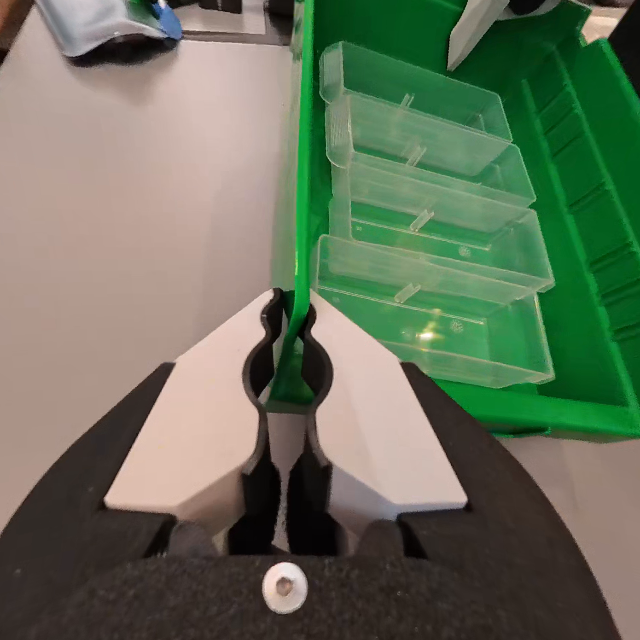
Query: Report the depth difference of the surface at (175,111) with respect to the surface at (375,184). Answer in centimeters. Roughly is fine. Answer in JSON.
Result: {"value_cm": 11}
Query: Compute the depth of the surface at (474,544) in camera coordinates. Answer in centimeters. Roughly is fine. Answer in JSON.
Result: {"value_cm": 6}
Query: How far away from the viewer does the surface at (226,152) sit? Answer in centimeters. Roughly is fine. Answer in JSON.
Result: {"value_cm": 34}
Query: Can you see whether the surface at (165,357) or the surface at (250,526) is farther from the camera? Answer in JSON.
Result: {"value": "surface at (165,357)"}
